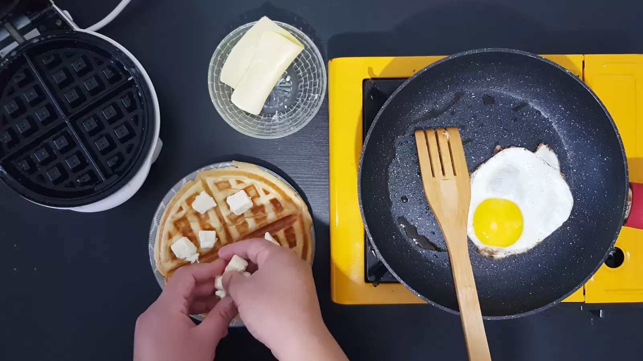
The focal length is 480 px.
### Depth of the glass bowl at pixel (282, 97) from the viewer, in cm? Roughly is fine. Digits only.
57

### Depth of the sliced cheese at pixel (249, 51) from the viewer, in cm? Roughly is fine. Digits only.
53

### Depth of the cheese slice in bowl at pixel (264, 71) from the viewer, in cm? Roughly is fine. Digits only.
53

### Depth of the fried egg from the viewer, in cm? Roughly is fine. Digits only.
50

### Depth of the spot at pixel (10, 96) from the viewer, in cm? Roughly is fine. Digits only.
50

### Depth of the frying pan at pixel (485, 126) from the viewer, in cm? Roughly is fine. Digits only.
51

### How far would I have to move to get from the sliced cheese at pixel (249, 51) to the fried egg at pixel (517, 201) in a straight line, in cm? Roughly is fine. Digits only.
33

